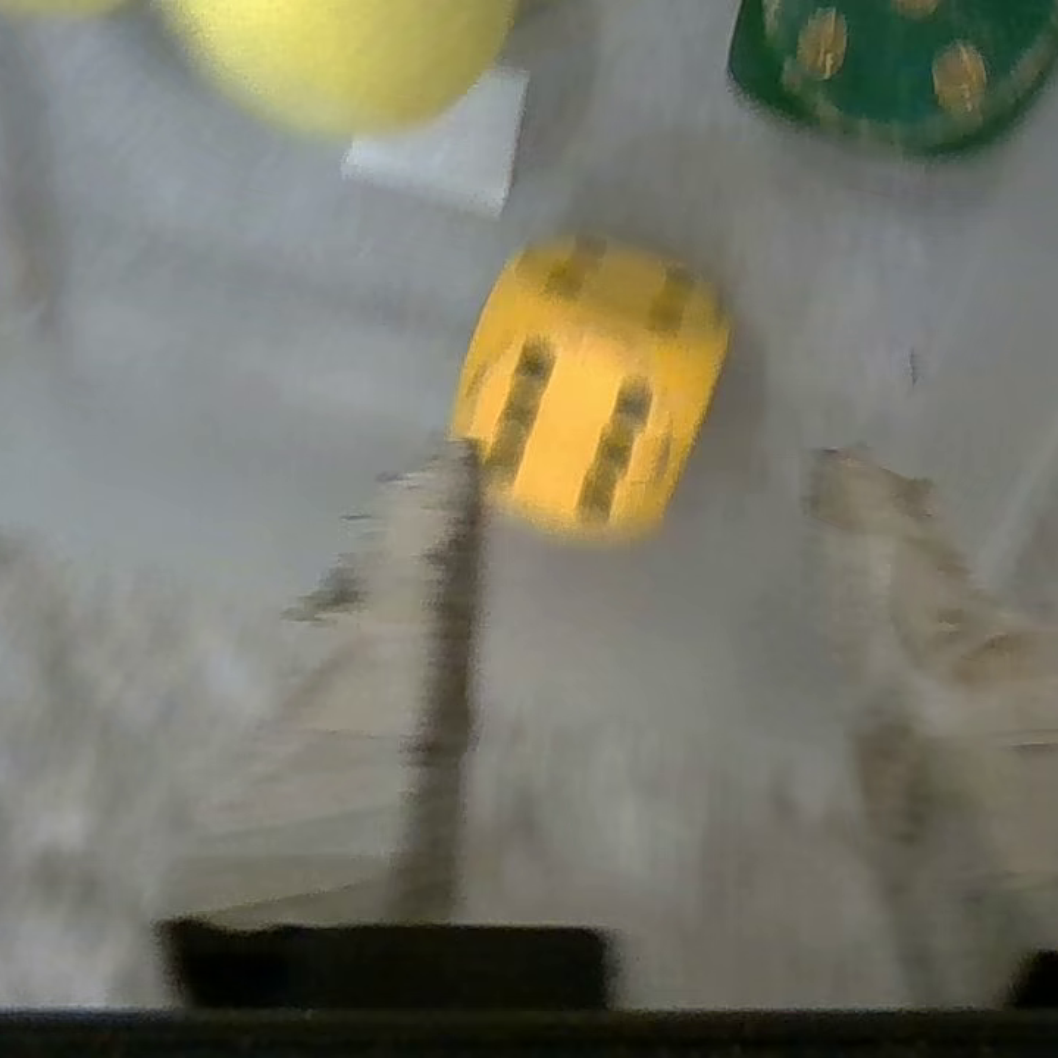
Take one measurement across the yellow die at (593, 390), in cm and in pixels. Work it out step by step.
Actual size: about 5.3 cm
Edges: (470, 346), (701, 429)
Size in the image = sqrt((701 - 470)^2 + (429 - 346)^2) = 245 px
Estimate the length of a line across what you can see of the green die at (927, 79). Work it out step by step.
Actual size: about 5.3 cm
Edges: (732, 79), (1049, 79)
Size in the image = 1049 - 732 = 317 px
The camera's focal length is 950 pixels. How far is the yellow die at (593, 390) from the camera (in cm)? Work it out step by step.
Distance = focal length * actual size / size in the image = 950 * 5.3 / 245 = 20.6 cm
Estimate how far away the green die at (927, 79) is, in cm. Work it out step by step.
Distance = focal length * actual size / size in the image = 950 * 5.3 / 317 = 15.9 cm
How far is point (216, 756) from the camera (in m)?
0.373
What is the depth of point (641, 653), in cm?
29.5
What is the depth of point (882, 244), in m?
0.219
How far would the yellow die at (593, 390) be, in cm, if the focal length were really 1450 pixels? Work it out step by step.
Distance = focal length * actual size / size in the image = 1450 * 5.3 / 245 = 31.4 cm
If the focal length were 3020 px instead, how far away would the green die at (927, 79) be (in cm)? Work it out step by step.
Distance = focal length * actual size / size in the image = 3020 * 5.3 / 317 = 50.5 cm
